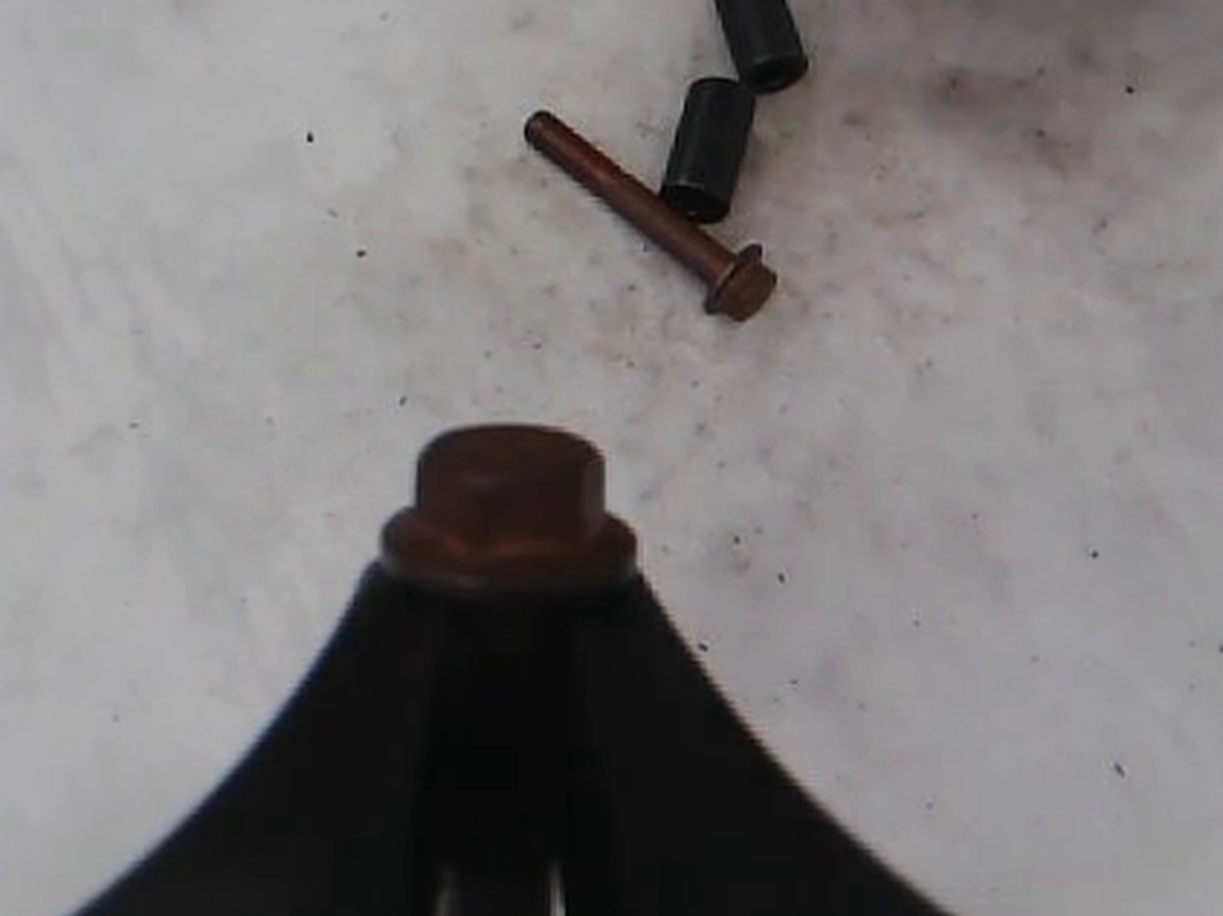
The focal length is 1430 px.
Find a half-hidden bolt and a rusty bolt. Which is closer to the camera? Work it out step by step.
Half-hidden bolt: pixel (740, 285), depth ≈ 33.1 cm
Rusty bolt: pixel (508, 517), depth ≈ 10.4 cm
Comparison: 10.4 < 33.1
Answer: rusty bolt
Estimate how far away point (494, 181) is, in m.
0.36
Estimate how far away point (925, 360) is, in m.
0.34
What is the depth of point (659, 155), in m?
0.36
